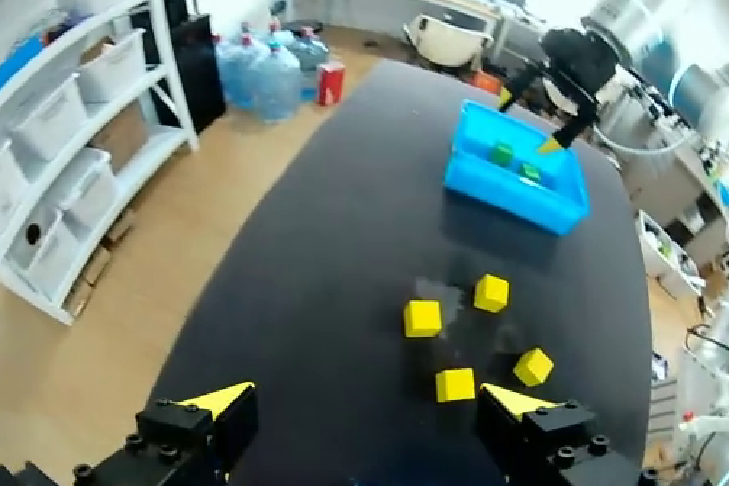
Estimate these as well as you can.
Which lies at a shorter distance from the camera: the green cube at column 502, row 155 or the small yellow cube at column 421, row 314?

small yellow cube

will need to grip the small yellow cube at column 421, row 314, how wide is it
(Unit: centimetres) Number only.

3.7

